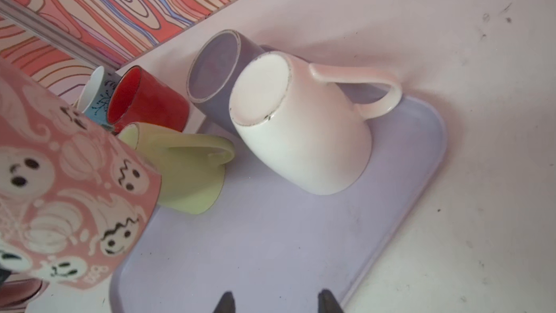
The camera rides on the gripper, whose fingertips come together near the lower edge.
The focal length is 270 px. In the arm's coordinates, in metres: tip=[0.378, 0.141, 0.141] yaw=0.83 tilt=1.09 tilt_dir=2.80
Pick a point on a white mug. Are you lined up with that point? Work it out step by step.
White mug: at (301, 126)
Going straight down, the gripper lands at: (375, 304)
Gap right in the picture ≈ 0.000 m
Gap up in the picture ≈ 0.089 m
Picture right, in the arm's axes = (cos(yaw), sin(yaw)) = (cos(0.83), sin(0.83)) = (0.675, 0.738)
Picture up, in the arm's axes = (-sin(yaw), cos(yaw)) = (-0.738, 0.675)
Move = gap right × picture right + gap up × picture up = 0.000 × (0.675, 0.738) + 0.089 × (-0.738, 0.675) = (-0.066, 0.060) m
New position = tip + move = (0.378, 0.141) + (-0.066, 0.060) = (0.312, 0.201) m
Distance to move = √((-0.066)² + 0.060²) = 0.089 m
Lined up (within 0.02 m)? 0.089 ≥ 0.02, so no
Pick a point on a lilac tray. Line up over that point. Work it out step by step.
Lilac tray: at (277, 244)
Going straight down, the gripper lands at: (375, 304)
Gap right in the picture ≈ -0.080 m
Gap up in the picture ≈ 0.046 m
Picture right, in the arm's axes = (cos(yaw), sin(yaw)) = (cos(0.83), sin(0.83)) = (0.675, 0.738)
Picture up, in the arm's axes = (-sin(yaw), cos(yaw)) = (-0.738, 0.675)
Move = gap right × picture right + gap up × picture up = -0.080 × (0.675, 0.738) + 0.046 × (-0.738, 0.675) = (-0.088, -0.028) m
New position = tip + move = (0.378, 0.141) + (-0.088, -0.028) = (0.290, 0.113) m
Distance to move = √((-0.088)² + (-0.028)²) = 0.092 m
Lined up before moving (within 0.02 m)? 0.092 ≥ 0.02, so no
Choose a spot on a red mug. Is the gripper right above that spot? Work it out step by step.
Red mug: at (145, 101)
Going straight down, the gripper lands at: (375, 304)
Gap right in the picture ≈ -0.245 m
Gap up in the picture ≈ 0.230 m
Picture right, in the arm's axes = (cos(yaw), sin(yaw)) = (cos(0.83), sin(0.83)) = (0.675, 0.738)
Picture up, in the arm's axes = (-sin(yaw), cos(yaw)) = (-0.738, 0.675)
Move = gap right × picture right + gap up × picture up = -0.245 × (0.675, 0.738) + 0.230 × (-0.738, 0.675) = (-0.335, -0.026) m
New position = tip + move = (0.378, 0.141) + (-0.335, -0.026) = (0.043, 0.115) m
Distance to move = √((-0.335)² + (-0.026)²) = 0.336 m
Lined up (within 0.02 m)? 0.336 ≥ 0.02, so no
